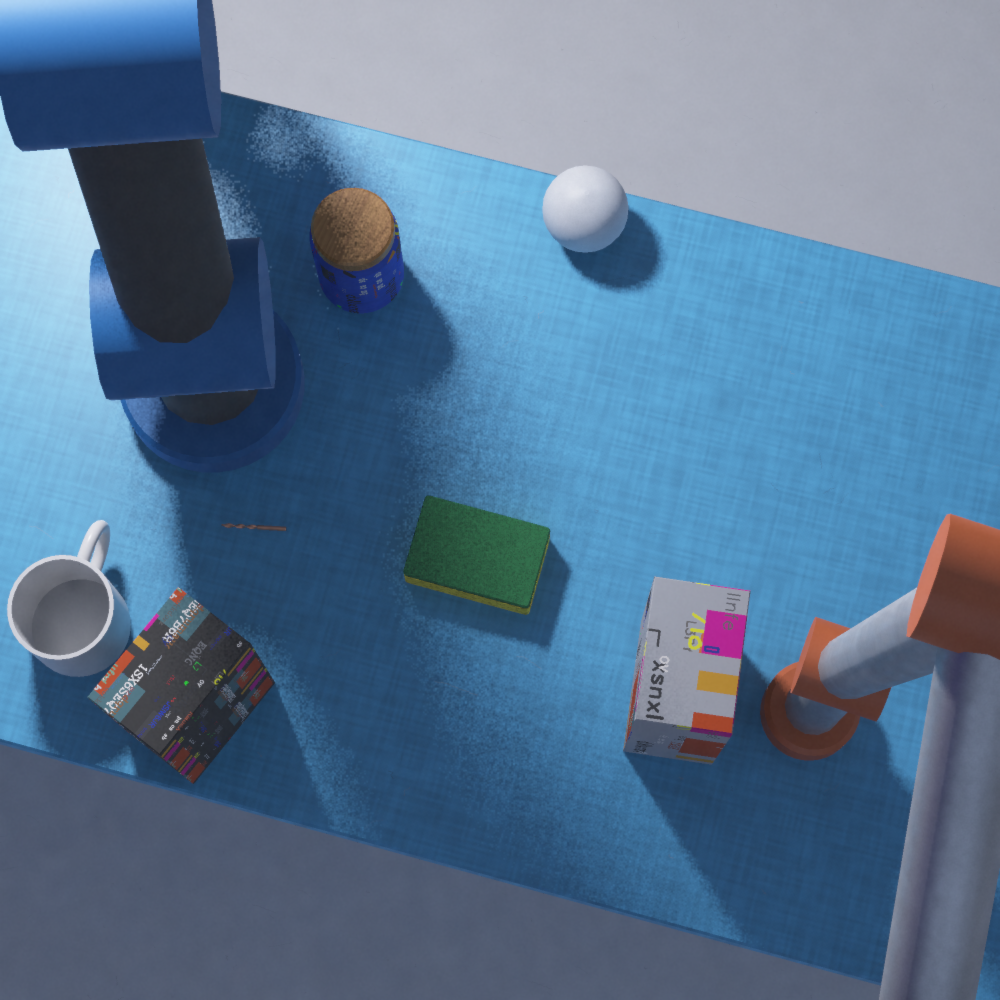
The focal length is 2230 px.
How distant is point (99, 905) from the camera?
2294 millimetres

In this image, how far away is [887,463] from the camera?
1718mm

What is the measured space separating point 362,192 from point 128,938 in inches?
37.93

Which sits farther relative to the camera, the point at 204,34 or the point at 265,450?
the point at 265,450

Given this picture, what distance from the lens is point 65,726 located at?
1.672 m

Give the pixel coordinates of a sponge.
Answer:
(476, 554)

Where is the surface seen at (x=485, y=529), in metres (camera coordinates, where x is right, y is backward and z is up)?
(-0.011, -1.675, -0.022)

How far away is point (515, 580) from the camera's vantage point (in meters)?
1.665

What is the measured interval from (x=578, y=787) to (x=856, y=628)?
1.421 feet

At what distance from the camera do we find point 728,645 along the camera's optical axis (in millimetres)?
1521

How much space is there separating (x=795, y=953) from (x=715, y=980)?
66.3cm

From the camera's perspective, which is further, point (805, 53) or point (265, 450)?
point (805, 53)

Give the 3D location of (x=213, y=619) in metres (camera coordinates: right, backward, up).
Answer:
(-0.195, -1.522, -0.081)

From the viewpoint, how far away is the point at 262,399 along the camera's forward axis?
1.696 meters

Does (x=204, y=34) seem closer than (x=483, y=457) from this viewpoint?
Yes

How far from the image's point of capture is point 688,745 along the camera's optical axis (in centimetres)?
158.6

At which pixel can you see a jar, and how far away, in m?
(357, 250), 1.648 m

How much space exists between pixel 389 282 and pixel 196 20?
0.464m

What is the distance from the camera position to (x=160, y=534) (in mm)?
1707
